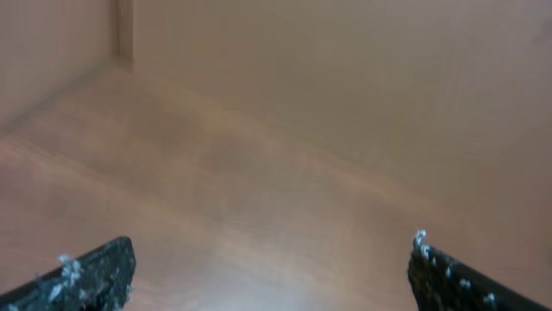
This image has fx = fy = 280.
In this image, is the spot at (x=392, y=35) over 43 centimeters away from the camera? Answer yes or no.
Yes.
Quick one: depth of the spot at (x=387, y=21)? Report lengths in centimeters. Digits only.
60.7
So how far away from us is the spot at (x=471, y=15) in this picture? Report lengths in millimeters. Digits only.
562
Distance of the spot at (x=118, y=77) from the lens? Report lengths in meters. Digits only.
0.815
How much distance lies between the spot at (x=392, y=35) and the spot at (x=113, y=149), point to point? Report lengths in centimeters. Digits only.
69.3
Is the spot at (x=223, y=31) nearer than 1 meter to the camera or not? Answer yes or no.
Yes.
